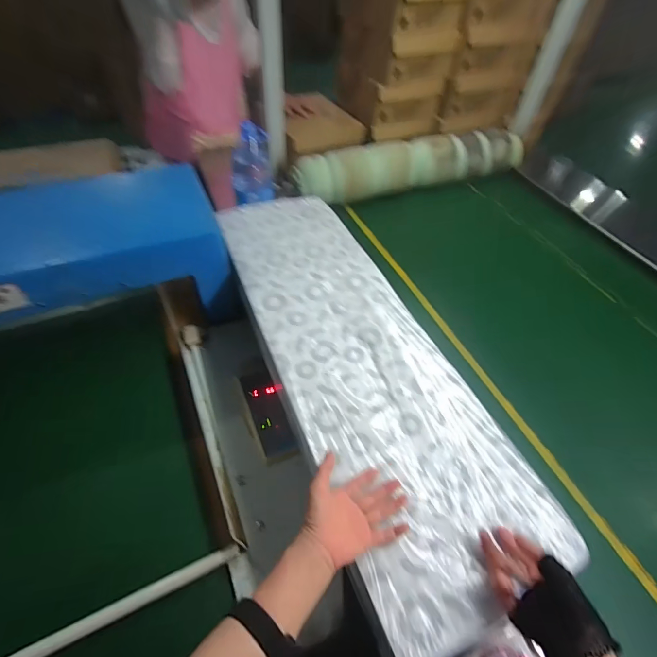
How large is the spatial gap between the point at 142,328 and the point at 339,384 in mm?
675

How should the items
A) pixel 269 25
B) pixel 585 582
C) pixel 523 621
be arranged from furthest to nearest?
pixel 269 25, pixel 585 582, pixel 523 621

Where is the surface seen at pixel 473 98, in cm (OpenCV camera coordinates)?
(46.0, -73.1, 118.1)

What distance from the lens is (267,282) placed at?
0.747 m

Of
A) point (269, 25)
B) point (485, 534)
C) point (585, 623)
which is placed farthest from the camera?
point (269, 25)

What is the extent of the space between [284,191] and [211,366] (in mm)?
578

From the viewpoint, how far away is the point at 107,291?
71.5cm

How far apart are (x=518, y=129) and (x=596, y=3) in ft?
1.123

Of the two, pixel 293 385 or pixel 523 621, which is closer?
pixel 523 621

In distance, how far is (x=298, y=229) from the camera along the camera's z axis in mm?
869

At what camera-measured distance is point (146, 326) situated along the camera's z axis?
1.020m

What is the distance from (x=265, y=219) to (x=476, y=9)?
83.4 centimetres

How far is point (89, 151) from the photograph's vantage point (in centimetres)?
108.0

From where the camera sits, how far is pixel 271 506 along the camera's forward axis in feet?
2.071

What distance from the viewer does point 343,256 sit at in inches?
31.84

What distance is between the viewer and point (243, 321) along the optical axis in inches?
32.16

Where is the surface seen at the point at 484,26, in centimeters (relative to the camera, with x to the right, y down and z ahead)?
(43.8, -84.8, 104.4)

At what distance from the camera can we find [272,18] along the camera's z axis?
0.798 meters

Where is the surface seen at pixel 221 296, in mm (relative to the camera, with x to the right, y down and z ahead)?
(-232, -69, 806)

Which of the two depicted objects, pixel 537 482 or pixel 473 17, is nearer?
pixel 537 482

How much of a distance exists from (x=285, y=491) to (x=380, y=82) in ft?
3.596

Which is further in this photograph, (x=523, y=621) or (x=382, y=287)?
(x=382, y=287)

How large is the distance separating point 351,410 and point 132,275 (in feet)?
1.617
